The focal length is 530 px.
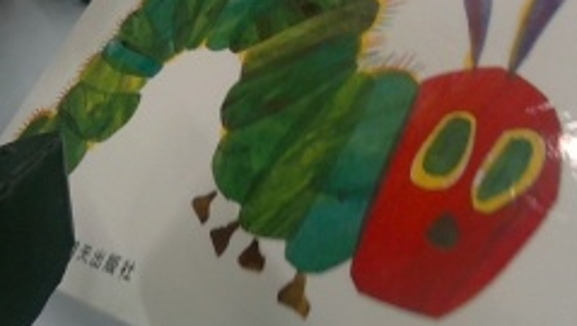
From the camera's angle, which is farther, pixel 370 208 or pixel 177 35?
pixel 177 35

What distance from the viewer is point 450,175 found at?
0.304ft

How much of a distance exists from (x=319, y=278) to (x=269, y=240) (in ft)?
0.047

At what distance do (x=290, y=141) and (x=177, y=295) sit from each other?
0.132ft

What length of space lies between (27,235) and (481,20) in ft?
0.297

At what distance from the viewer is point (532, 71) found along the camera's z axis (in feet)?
0.310

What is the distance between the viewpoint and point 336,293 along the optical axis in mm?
93

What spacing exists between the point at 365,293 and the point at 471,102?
39mm

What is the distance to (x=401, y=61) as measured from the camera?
0.109m

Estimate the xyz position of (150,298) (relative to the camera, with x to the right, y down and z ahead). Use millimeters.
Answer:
(-30, 29, 113)

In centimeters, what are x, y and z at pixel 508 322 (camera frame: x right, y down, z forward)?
(3.1, 2.3, 7.9)

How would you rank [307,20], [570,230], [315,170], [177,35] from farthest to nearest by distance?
1. [177,35]
2. [307,20]
3. [315,170]
4. [570,230]

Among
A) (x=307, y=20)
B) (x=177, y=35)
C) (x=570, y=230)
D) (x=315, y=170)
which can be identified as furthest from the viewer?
(x=177, y=35)

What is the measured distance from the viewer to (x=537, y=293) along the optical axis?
79 millimetres

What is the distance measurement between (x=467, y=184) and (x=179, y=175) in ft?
0.220

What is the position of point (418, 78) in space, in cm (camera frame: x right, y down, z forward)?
(2.6, -1.7, 10.5)

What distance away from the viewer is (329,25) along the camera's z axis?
125 mm

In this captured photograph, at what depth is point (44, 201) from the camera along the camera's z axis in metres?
0.079

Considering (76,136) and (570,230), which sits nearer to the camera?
(570,230)

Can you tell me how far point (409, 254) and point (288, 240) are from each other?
0.078ft

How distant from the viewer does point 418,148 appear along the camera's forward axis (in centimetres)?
9.8

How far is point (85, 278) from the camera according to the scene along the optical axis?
0.368 ft

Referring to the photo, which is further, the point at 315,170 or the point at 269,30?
the point at 269,30
